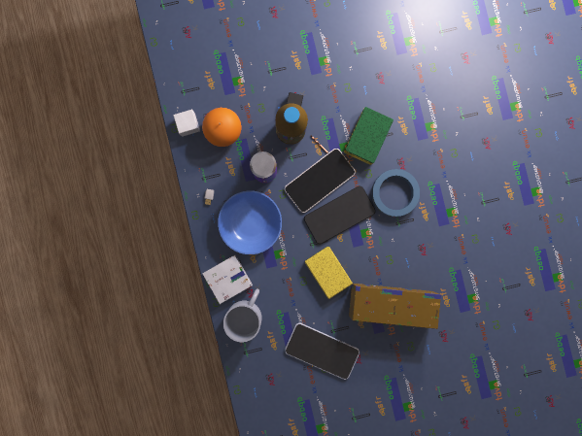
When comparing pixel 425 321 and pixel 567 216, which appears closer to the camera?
pixel 425 321

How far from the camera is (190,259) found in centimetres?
191.7

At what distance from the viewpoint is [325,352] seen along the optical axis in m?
1.310

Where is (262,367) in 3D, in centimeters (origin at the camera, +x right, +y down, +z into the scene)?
(-6.2, 33.0, 131.6)

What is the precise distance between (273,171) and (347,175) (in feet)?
0.667

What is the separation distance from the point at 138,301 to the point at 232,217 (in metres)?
0.747

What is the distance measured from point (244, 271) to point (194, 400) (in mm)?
789

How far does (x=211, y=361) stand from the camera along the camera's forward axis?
1.911 m

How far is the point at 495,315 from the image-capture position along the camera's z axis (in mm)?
1325

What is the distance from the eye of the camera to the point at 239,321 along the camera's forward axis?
1.313 metres

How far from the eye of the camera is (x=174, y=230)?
191.8cm

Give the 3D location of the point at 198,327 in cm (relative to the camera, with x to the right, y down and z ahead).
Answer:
(-29.5, 35.2, 191.3)

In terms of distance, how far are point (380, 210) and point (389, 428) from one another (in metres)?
0.485

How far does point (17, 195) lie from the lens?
191.4 centimetres

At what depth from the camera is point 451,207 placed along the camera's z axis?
1.329 meters
